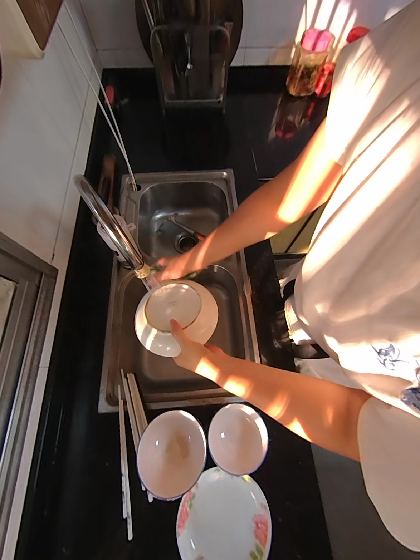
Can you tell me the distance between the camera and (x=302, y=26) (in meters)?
0.83

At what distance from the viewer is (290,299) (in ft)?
1.69

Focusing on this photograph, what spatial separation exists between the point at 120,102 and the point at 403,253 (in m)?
1.13

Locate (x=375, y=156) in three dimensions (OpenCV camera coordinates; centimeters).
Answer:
(16.5, -12.4, 22.0)

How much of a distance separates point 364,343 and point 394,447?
0.10 meters

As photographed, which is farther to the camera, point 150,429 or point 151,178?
point 151,178

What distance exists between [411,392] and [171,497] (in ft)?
1.26

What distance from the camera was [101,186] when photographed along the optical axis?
2.370 ft

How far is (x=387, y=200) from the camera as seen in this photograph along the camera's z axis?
0.21 meters

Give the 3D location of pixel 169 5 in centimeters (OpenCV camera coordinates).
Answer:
(-12.4, -85.0, 67.8)

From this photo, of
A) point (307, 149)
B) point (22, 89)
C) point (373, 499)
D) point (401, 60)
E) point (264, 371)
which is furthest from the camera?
point (22, 89)

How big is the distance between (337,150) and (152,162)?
1019 mm

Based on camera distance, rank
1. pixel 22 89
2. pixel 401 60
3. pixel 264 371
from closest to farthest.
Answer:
pixel 401 60 → pixel 264 371 → pixel 22 89

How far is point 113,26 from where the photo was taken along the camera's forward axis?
31.09 inches

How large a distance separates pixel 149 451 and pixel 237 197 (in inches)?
31.09

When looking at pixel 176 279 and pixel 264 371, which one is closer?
pixel 264 371

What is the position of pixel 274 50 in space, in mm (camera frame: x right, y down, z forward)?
(269, -949, 907)

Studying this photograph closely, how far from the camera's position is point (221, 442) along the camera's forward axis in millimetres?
451

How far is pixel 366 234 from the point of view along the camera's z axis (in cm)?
24.1

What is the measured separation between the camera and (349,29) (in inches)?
33.16

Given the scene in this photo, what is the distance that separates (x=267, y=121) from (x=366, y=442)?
1.33 m

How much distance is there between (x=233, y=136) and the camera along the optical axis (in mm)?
1134

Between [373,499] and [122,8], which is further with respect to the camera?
[122,8]
